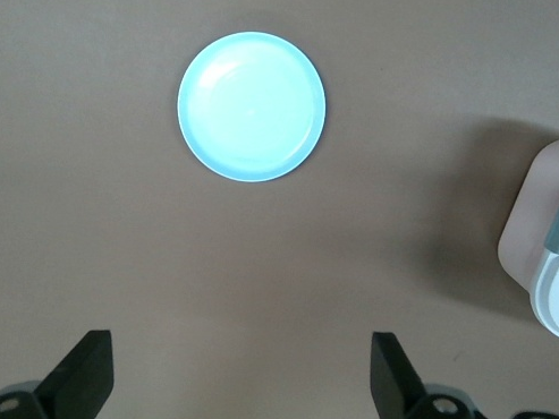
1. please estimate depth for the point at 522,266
52.7 cm.
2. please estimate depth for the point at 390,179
58.7 cm.
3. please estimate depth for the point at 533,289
47.1 cm.
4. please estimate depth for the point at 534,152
57.8 cm.
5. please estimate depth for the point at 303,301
62.8 cm.
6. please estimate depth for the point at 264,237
60.5 cm.
